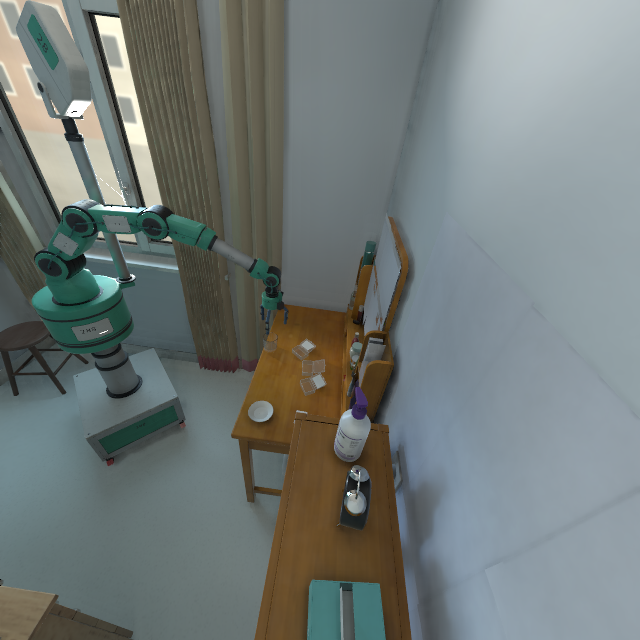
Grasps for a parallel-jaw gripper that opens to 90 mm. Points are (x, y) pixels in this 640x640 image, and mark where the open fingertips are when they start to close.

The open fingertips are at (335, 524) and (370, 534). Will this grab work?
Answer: No

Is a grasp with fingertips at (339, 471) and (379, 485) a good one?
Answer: Yes

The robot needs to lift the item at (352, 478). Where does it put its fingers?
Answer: [[339, 481], [377, 496]]

